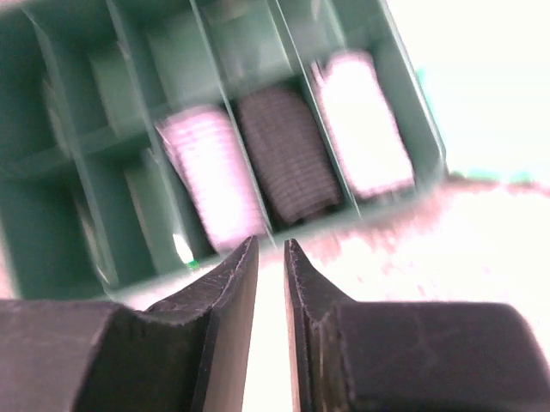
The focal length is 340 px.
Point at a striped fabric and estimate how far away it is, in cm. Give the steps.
Location: (201, 143)
Endpoints: (187, 188), (245, 164)
Apparent size = sqrt((245 - 187)^2 + (188 - 164)^2) = 63 px
True size ≈ 4.7 cm
Depth = focal length * true size / apparent size = 340 * 4.7 / 63 = 25.4 cm
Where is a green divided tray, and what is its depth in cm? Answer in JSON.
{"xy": [98, 214], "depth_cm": 25.1}
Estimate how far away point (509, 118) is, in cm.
26.1
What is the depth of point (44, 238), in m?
0.266
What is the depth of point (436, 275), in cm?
28.8
